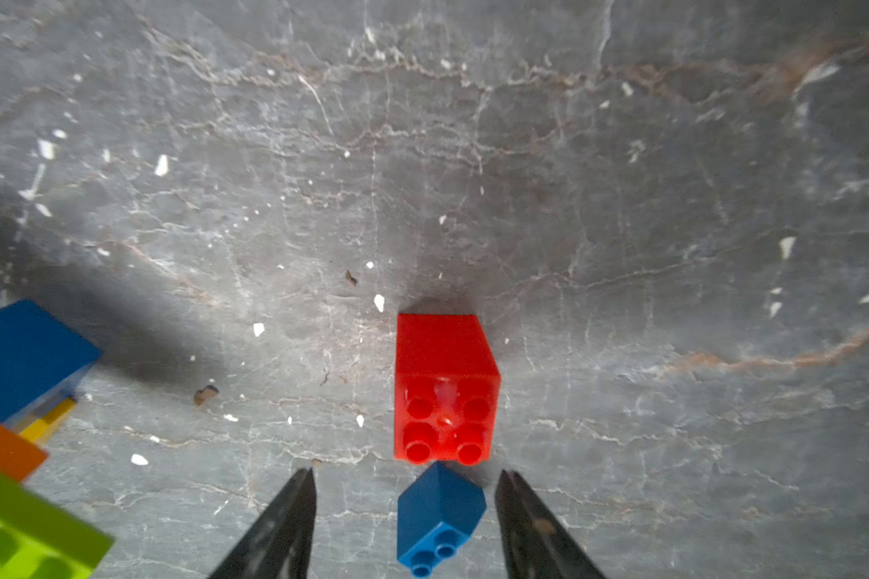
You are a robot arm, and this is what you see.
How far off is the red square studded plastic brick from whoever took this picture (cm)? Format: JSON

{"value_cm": 10.2}

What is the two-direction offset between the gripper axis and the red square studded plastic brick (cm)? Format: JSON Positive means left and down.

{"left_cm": -1.0, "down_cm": -2.4}

